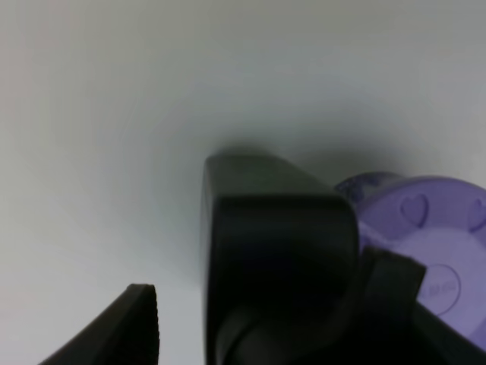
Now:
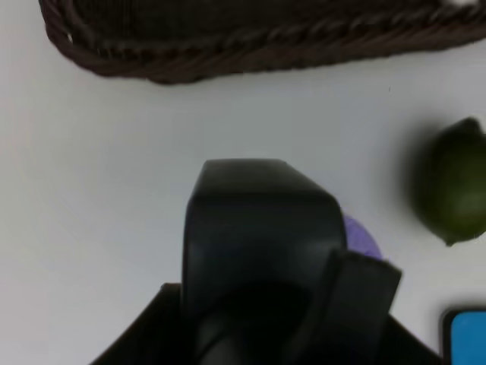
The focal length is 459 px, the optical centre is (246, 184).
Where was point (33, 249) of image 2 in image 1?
out of view
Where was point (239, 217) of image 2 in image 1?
moved
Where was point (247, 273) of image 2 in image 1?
moved
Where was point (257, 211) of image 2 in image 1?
moved
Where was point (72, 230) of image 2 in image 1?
[35, 131]
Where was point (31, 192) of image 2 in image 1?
out of view
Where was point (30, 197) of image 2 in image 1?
out of view
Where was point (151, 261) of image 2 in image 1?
[169, 196]
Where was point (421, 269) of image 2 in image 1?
out of view
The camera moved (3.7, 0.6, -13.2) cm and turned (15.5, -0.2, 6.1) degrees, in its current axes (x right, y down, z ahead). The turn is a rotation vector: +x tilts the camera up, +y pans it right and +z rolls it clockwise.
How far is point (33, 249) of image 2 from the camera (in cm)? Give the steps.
In image 1: out of view, so can't triangulate
Estimated depth ≈ 29.7 cm
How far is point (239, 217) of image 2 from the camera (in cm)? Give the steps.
In image 1: it moved, so can't triangulate
Estimated depth ≈ 10.4 cm
